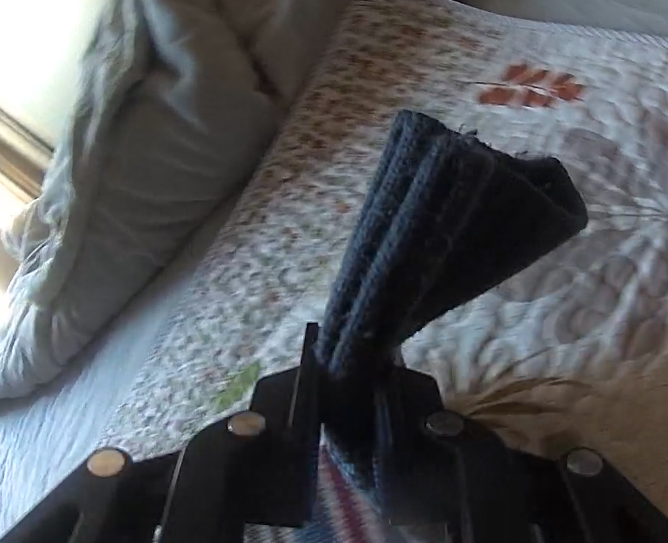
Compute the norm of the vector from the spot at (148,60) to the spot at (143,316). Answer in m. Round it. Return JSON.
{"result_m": 0.32}
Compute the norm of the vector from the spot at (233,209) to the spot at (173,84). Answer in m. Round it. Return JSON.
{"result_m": 0.16}
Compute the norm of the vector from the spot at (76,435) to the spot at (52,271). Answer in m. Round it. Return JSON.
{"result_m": 0.25}
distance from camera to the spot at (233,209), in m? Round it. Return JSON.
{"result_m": 0.52}
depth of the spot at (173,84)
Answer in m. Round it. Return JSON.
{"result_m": 0.45}
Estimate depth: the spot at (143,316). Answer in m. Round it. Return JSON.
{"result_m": 0.56}
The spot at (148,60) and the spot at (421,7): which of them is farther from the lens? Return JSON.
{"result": "spot at (148,60)"}
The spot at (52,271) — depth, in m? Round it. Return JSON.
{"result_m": 0.59}
